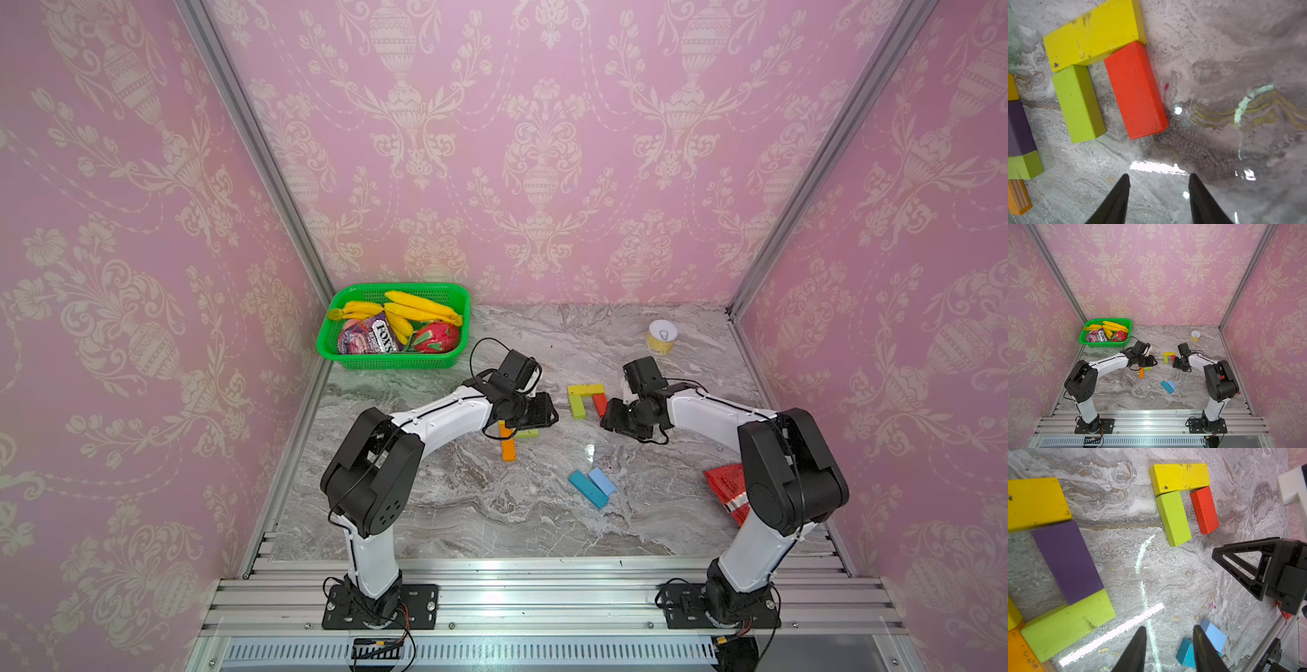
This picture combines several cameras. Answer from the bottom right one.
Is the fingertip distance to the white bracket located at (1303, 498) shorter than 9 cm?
no
